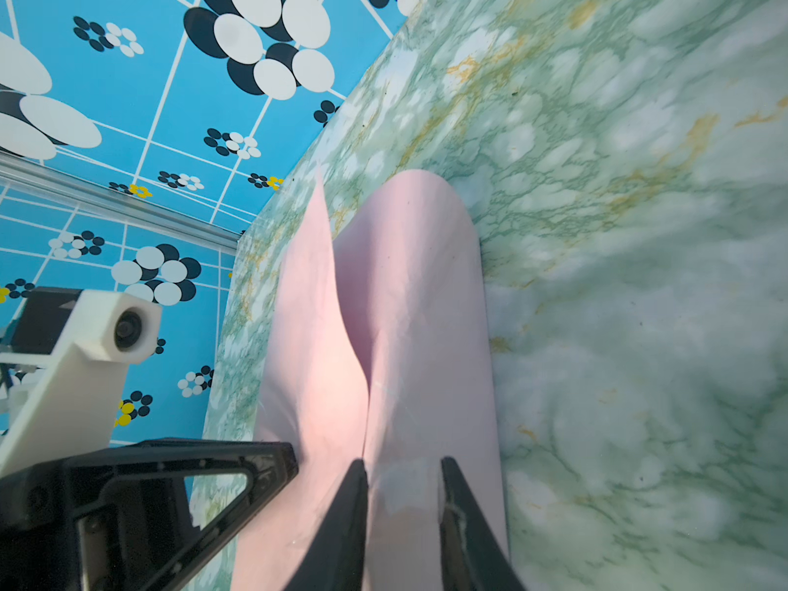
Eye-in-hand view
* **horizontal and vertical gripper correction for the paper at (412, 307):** Right by 0.6 centimetres, then up by 2.4 centimetres
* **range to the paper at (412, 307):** 12.7 centimetres
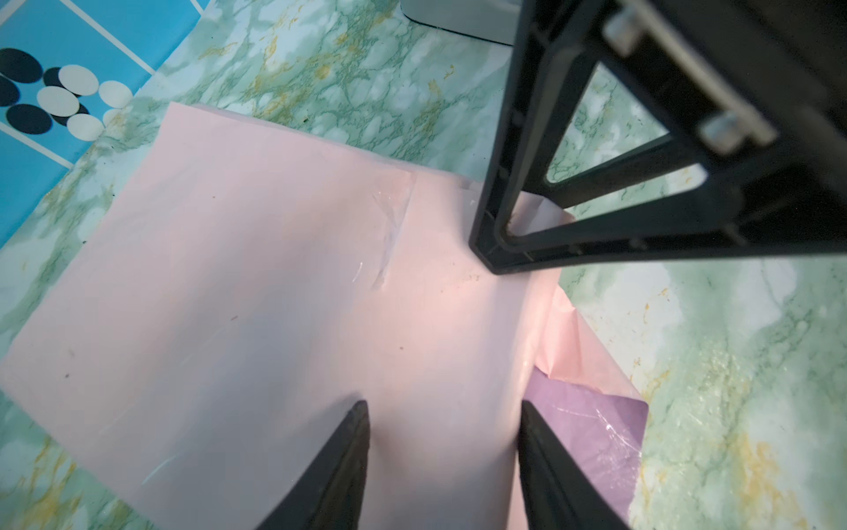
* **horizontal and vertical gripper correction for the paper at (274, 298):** Left by 6.1 centimetres, then up by 2.3 centimetres
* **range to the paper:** 10.9 centimetres
